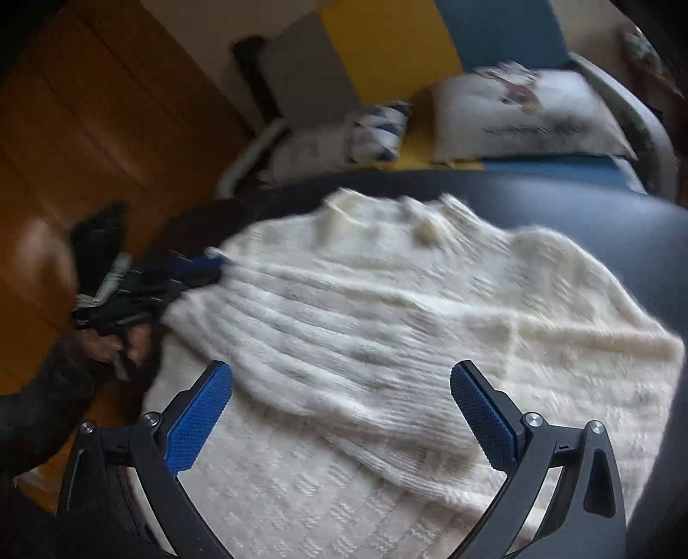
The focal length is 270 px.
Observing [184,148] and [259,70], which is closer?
[259,70]

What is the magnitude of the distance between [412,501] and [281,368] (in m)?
0.136

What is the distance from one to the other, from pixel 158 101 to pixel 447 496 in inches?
65.57

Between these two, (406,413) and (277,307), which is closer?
(406,413)

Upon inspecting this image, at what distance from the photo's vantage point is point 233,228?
46.7 cm

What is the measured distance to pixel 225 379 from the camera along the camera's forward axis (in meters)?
0.101

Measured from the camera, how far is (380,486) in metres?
0.131

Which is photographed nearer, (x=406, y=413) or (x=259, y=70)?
(x=406, y=413)

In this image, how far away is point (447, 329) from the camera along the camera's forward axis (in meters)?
0.154

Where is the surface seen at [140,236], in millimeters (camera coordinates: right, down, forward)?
(-955, -252, 985)

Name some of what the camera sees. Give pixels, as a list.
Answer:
- desk [601,215]

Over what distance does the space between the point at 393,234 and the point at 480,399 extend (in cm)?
17.0

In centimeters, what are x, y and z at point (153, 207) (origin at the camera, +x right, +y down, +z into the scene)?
(-91.0, -39.7, 101.2)

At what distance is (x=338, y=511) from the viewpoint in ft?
0.425

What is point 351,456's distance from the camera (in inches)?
5.83

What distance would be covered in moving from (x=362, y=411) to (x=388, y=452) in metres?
0.030

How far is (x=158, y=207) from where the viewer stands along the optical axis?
103.0 centimetres

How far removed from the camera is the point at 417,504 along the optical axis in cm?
11.4
